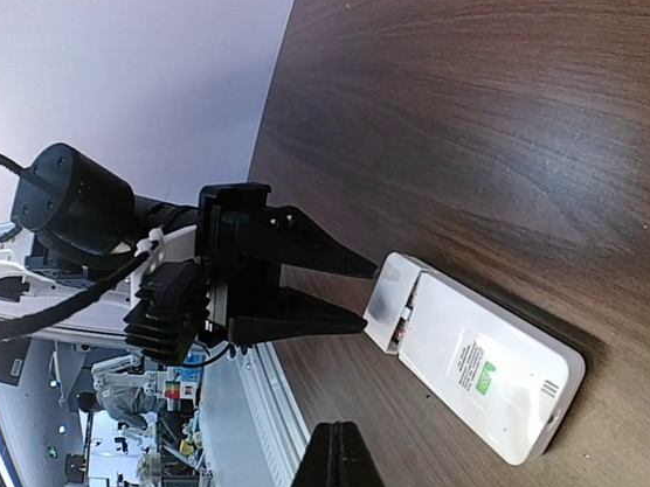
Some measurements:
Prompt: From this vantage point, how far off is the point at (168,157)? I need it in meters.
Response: 0.701 meters.

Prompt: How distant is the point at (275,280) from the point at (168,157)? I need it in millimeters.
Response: 542 millimeters.

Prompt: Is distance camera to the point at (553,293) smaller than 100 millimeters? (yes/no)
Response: No.

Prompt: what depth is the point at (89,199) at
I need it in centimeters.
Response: 19.7 centimeters.

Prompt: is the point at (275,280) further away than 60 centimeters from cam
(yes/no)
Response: No.

